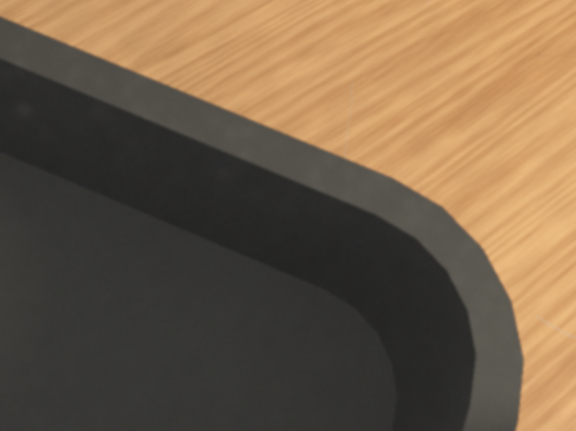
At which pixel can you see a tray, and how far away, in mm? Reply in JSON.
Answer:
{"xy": [104, 302], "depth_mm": 146}

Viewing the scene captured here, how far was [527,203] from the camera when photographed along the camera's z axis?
0.171 m

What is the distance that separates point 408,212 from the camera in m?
0.117

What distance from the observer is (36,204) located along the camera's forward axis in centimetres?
15.1

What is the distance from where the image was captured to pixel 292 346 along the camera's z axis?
148 mm

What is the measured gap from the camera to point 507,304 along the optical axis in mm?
114

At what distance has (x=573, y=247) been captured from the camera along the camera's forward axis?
0.553ft
